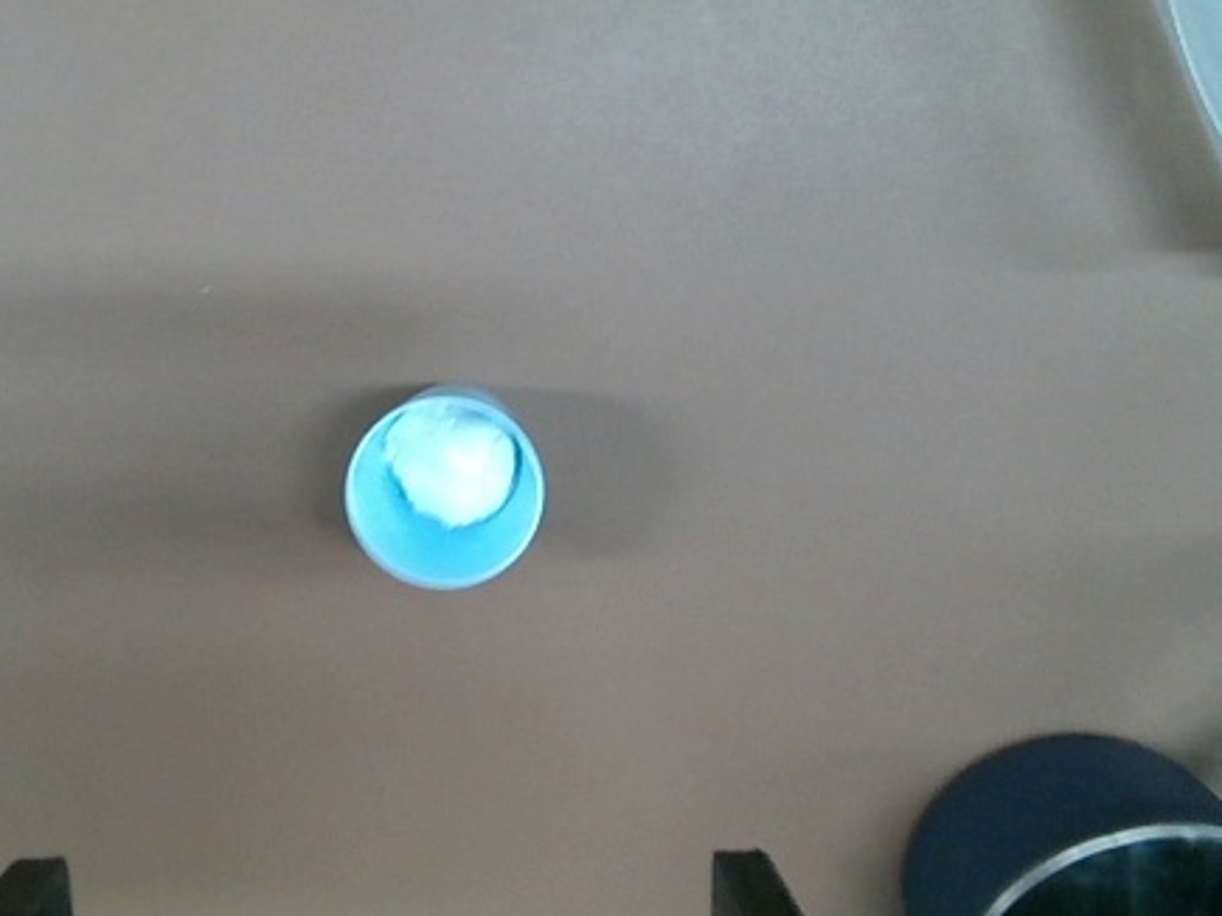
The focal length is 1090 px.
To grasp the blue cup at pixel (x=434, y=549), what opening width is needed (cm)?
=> approximately 8.4 cm
